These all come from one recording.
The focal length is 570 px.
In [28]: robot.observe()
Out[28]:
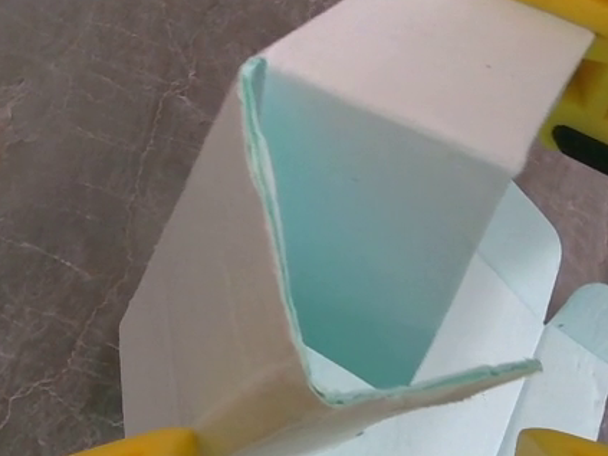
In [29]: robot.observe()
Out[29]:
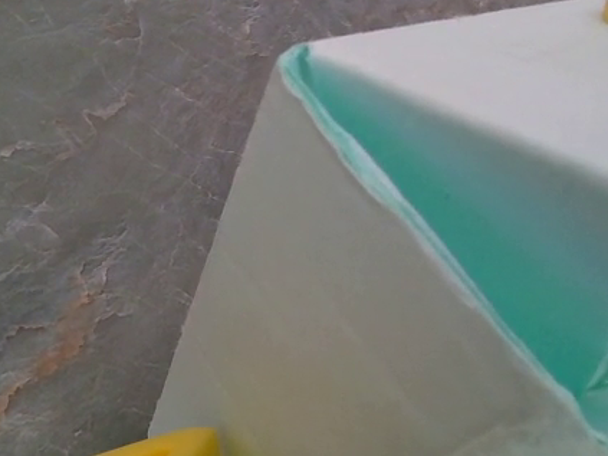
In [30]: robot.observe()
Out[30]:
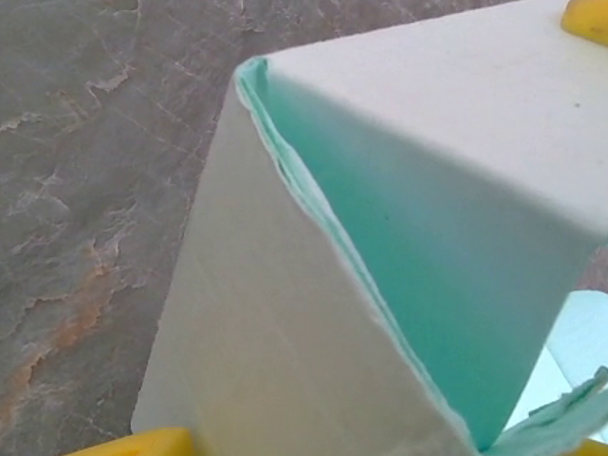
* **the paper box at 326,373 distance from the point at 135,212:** 104 millimeters
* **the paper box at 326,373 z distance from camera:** 60 millimeters
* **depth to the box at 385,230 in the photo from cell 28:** 79 millimeters
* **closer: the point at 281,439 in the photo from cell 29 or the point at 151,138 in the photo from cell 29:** The point at 281,439 in the photo from cell 29
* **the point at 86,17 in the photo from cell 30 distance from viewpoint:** 166 millimeters
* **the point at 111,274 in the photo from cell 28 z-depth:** 183 millimeters
